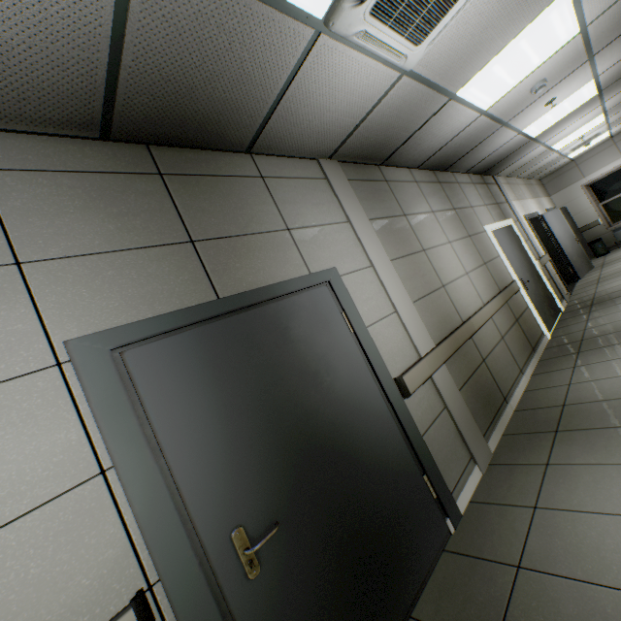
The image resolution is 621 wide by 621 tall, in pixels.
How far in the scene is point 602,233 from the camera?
34.7 feet

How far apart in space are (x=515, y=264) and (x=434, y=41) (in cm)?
463

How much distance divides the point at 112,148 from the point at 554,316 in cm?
719

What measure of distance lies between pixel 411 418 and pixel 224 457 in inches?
60.8

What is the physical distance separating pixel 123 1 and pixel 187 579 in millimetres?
2402

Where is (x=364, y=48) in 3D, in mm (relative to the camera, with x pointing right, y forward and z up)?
(347, 2002, 1692)

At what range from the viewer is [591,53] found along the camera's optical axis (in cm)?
368

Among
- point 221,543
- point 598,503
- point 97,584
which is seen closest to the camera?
point 97,584

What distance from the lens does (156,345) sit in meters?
1.56

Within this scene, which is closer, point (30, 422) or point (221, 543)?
point (30, 422)

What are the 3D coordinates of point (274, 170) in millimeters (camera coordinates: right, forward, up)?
(-309, 2637, 1191)

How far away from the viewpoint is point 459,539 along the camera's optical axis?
221 centimetres

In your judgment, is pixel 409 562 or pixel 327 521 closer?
pixel 327 521

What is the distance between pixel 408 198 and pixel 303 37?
260cm

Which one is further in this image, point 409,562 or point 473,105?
point 473,105

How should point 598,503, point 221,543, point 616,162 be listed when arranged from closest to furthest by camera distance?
point 221,543 → point 598,503 → point 616,162

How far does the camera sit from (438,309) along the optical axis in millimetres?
3420

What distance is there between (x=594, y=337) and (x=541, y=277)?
2419mm

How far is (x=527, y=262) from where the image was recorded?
619 cm

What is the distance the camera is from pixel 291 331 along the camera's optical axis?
6.88 ft

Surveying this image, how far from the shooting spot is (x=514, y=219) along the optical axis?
6.93m

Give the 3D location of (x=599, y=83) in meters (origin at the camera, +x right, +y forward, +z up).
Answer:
(4.42, 4.76, 3.47)

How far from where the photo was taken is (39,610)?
3.46 ft
